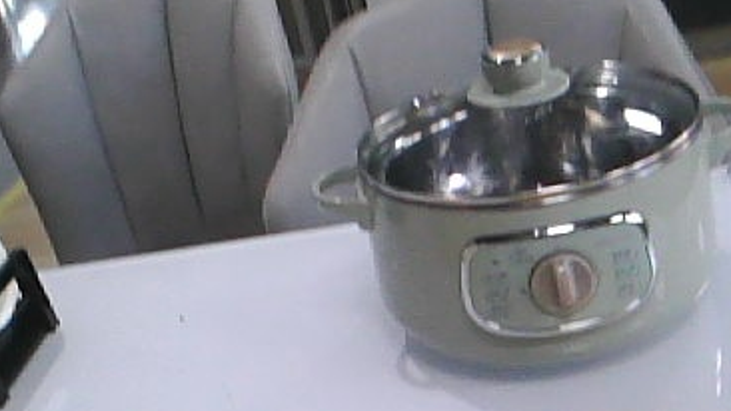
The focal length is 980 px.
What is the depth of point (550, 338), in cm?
62.2
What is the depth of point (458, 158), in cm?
64.9
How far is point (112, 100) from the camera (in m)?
1.572
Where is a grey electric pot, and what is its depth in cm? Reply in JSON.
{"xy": [532, 208], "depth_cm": 58.4}
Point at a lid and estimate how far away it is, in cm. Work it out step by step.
Pixel: (536, 132)
Opposite edges: (365, 137), (697, 102)
Size in the image = √((697 - 365)² + (137 - 102)²) = 334 px
Physical size ≈ 23.2 cm
Depth = focal length × physical size / size in the image = 980 × 23.2 / 334 = 68.1 cm
